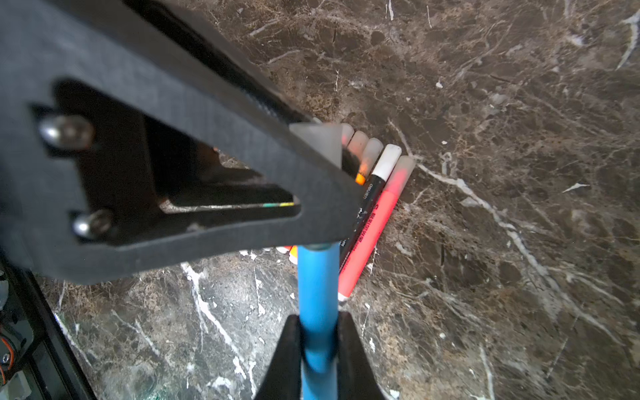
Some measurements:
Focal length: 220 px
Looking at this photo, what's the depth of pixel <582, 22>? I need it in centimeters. 20.3 cm
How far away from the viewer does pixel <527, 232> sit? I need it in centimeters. 18.1 cm
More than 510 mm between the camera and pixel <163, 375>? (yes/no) No
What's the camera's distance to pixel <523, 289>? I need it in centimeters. 17.4 cm
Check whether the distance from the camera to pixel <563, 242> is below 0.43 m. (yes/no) Yes
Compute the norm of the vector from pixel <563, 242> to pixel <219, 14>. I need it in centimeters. 44.8 cm
